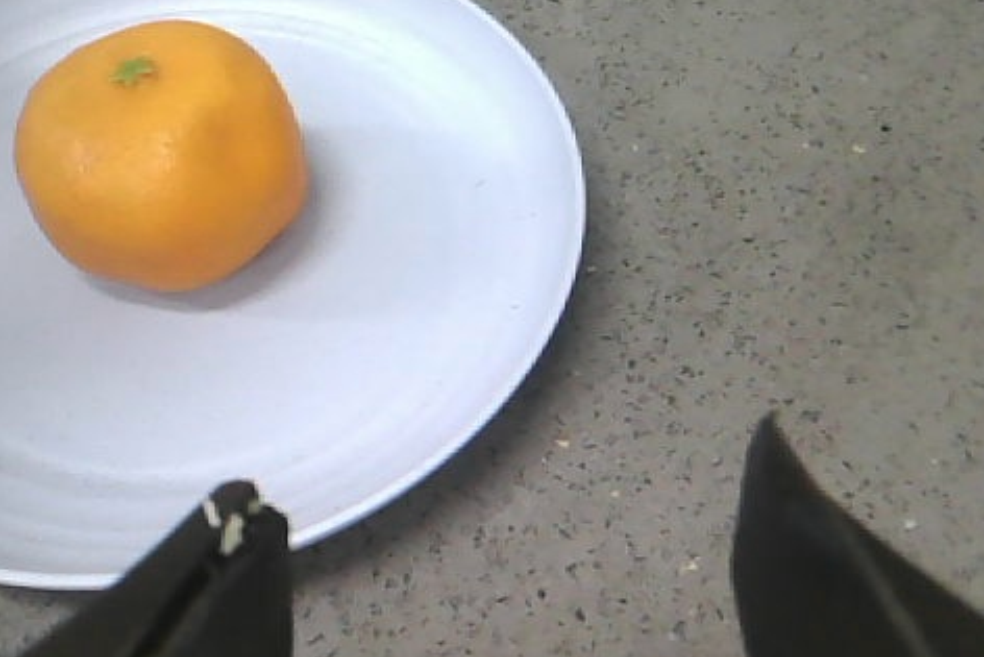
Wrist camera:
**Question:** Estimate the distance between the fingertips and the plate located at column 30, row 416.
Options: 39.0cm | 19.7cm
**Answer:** 19.7cm

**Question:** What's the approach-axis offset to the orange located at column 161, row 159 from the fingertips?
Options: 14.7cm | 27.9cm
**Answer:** 14.7cm

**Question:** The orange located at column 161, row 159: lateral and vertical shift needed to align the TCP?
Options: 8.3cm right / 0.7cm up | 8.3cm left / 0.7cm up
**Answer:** 8.3cm left / 0.7cm up

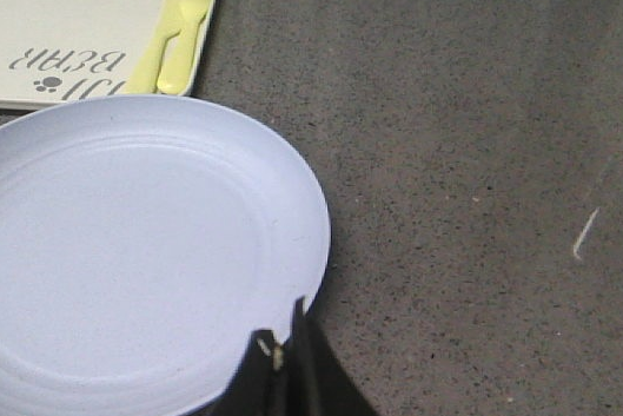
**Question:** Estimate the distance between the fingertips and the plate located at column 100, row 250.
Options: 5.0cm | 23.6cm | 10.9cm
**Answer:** 23.6cm

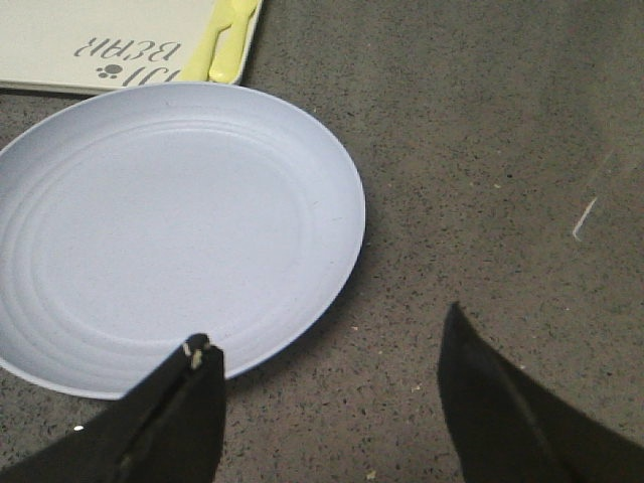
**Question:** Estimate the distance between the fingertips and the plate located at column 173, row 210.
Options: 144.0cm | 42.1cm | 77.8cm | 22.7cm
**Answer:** 22.7cm

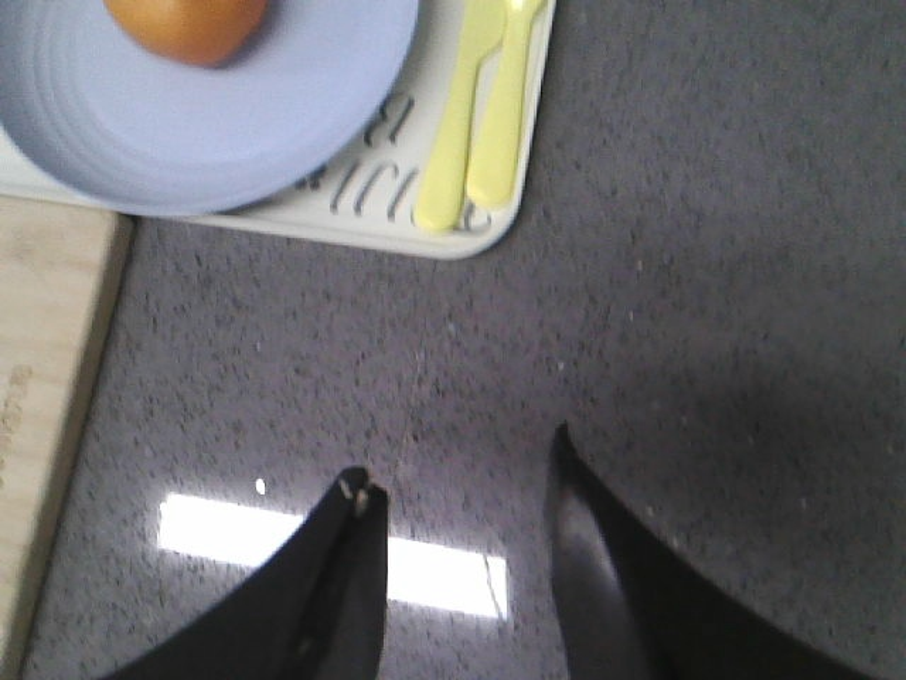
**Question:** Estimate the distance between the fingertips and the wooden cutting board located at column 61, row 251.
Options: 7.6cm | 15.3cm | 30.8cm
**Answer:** 30.8cm

